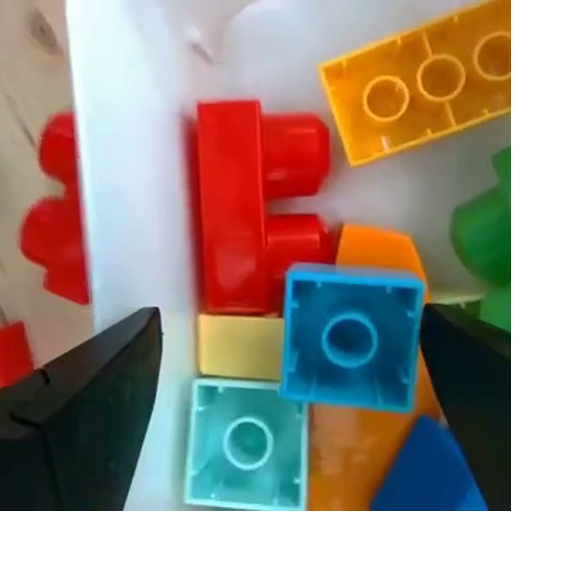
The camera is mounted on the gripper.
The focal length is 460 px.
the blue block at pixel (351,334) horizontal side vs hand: Right.
